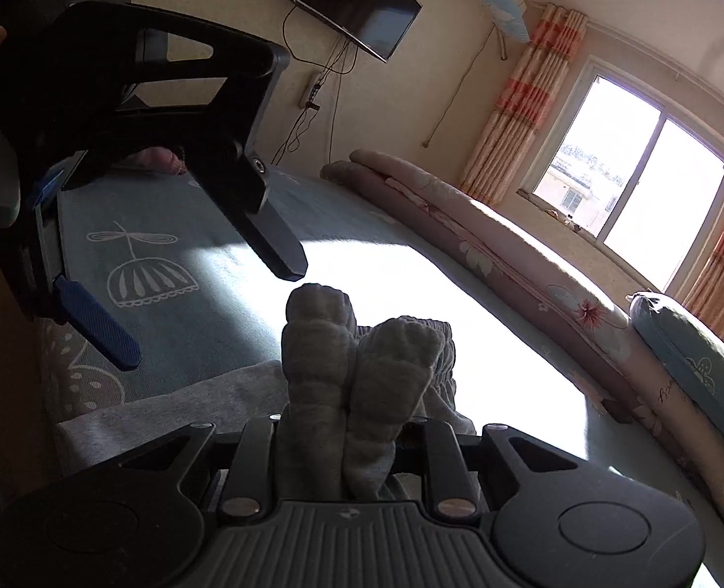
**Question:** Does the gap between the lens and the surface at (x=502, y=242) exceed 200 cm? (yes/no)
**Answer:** no

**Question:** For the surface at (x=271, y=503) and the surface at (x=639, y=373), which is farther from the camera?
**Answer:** the surface at (x=639, y=373)

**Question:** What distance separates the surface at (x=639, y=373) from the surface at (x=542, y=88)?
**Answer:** about 221.8 cm

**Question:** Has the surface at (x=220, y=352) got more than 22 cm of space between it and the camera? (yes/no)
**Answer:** yes

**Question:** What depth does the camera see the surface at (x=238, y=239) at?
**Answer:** about 49.5 cm

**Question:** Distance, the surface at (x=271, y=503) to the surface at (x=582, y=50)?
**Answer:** about 318.1 cm

